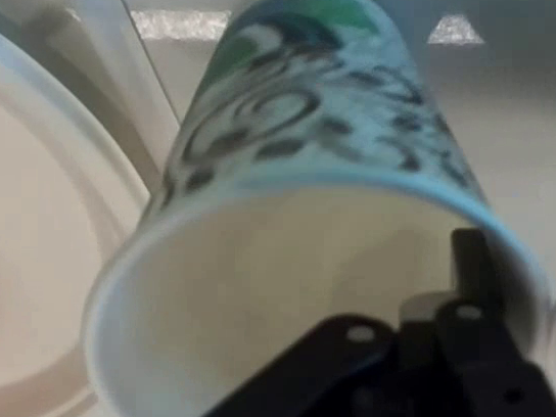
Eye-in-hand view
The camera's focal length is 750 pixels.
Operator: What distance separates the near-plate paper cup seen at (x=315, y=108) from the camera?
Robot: 142mm.
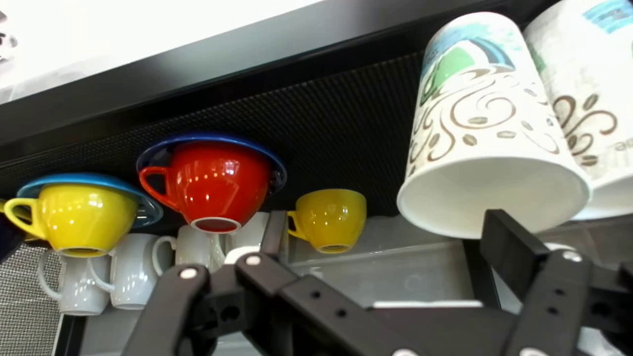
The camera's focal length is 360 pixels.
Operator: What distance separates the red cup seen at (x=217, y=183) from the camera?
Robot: 305mm.
